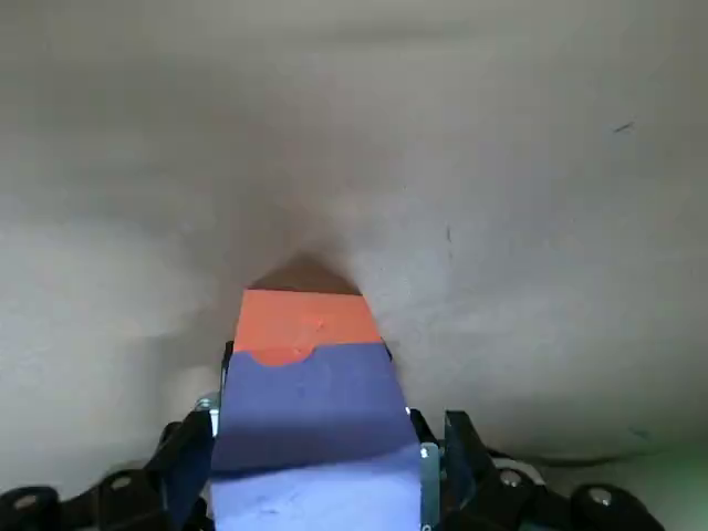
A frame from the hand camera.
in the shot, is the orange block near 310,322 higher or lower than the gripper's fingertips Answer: The orange block near 310,322 is higher in the shot.
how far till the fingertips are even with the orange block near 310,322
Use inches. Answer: Looks like 1.6 in.
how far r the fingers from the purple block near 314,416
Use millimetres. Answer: It's 23 mm.
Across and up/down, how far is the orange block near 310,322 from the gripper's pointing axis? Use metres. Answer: Aligning the claw with the orange block near 310,322 in gripper coordinates takes 0.012 m to the left and 0.025 m up.
